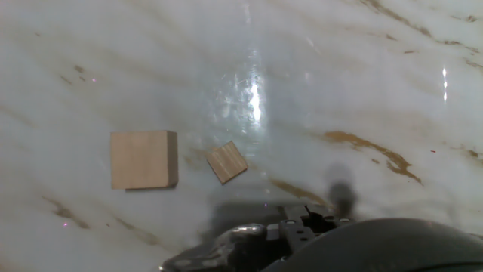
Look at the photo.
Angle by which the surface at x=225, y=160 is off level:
5 degrees
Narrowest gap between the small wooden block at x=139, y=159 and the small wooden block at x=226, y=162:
2.8 cm
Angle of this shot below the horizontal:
87 degrees
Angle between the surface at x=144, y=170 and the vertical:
89 degrees
